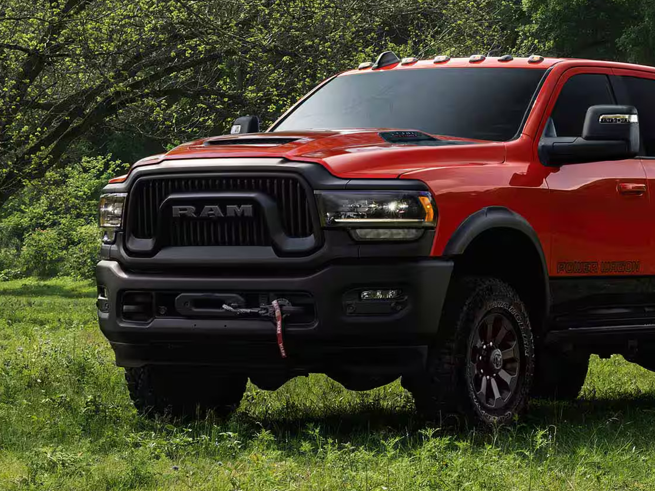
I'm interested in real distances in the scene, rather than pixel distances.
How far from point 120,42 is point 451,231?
13913mm

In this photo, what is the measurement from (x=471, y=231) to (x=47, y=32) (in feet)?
46.0

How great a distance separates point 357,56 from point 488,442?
1427cm

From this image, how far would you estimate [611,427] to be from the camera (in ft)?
25.3

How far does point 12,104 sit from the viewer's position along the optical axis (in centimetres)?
2078

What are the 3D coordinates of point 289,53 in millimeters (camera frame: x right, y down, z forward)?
(-529, -2667, 18894)

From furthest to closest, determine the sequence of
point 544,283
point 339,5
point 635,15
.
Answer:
point 635,15, point 339,5, point 544,283

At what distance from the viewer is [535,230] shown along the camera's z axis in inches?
276

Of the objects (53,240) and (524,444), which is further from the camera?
(53,240)

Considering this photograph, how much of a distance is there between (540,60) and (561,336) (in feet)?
5.23

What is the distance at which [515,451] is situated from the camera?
609cm

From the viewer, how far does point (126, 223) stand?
697 cm

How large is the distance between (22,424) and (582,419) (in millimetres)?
3289

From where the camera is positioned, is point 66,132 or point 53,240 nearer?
point 66,132

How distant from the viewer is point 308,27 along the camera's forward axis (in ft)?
64.7

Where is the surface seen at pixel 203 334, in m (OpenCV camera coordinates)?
(-0.60, 0.43, 6.62)

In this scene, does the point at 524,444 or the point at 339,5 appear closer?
the point at 524,444

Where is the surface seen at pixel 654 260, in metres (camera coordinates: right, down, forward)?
(1.90, 0.09, 7.88)

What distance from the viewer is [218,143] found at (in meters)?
7.31

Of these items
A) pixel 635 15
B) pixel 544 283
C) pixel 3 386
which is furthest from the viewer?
pixel 635 15

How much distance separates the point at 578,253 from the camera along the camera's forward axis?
7371 mm

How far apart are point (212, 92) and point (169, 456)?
14.7 meters

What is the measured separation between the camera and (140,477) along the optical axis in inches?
232
